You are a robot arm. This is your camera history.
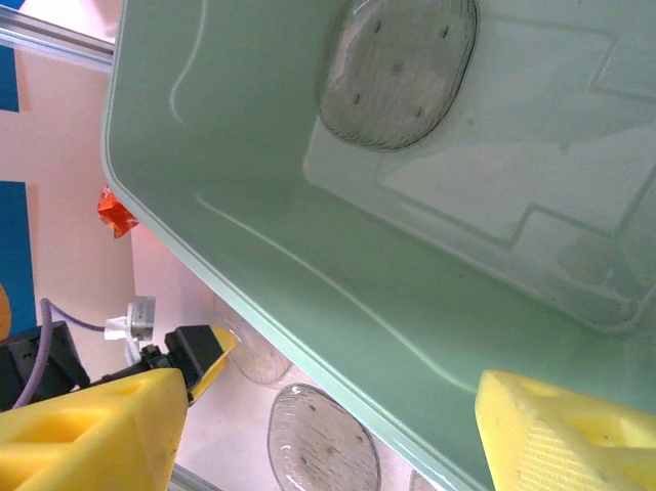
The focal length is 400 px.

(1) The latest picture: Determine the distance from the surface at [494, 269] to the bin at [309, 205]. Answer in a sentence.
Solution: The distance is about 15.7 centimetres.
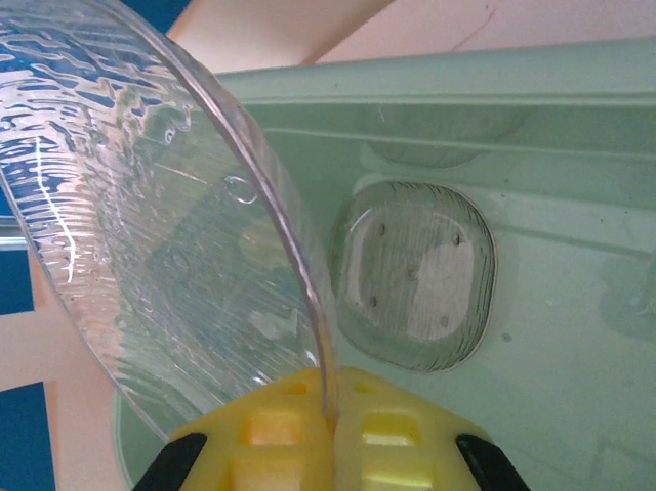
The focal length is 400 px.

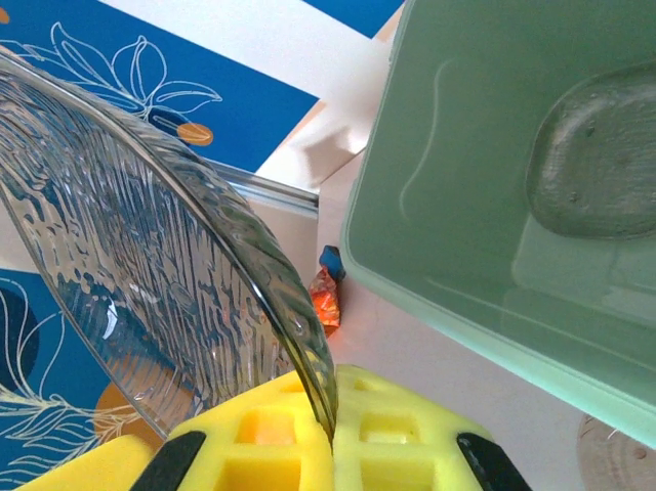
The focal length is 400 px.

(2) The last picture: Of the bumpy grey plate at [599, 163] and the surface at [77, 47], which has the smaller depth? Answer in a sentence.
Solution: The nearer one is the bumpy grey plate at [599, 163].
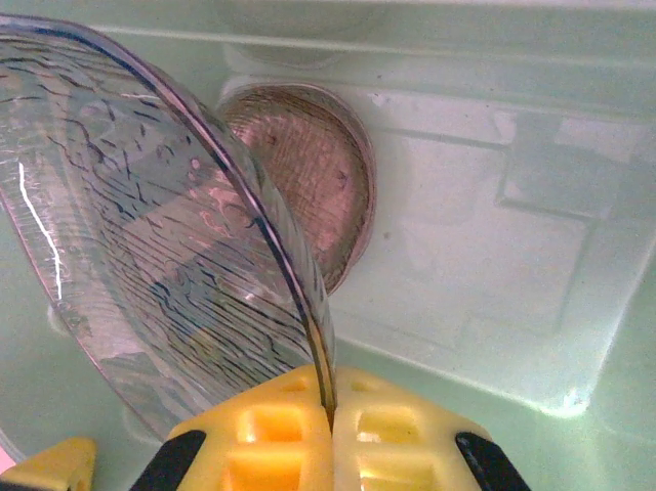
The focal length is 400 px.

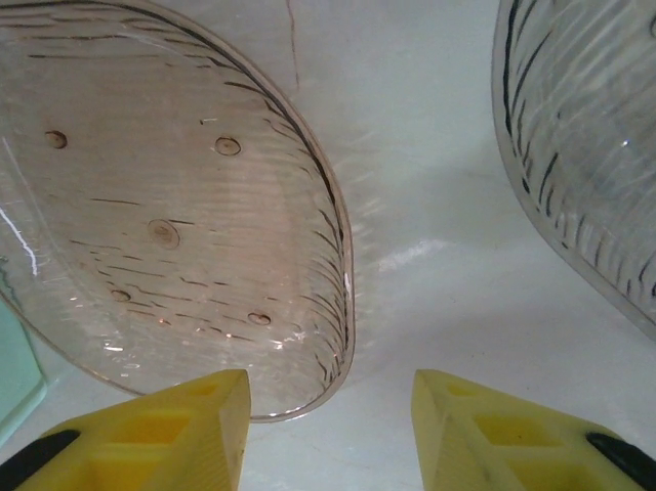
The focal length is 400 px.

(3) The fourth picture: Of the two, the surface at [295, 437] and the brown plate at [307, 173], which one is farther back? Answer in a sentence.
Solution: My answer is the brown plate at [307, 173].
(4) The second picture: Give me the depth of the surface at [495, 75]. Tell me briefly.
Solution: About 10.3 centimetres from the camera.
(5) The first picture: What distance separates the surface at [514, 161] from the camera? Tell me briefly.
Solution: Estimated at 29.1 centimetres.
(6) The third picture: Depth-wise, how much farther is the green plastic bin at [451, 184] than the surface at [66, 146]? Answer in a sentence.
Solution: That's about 22.6 centimetres.
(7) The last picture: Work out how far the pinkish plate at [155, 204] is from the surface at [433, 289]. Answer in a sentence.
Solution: The distance is about 9.1 centimetres.
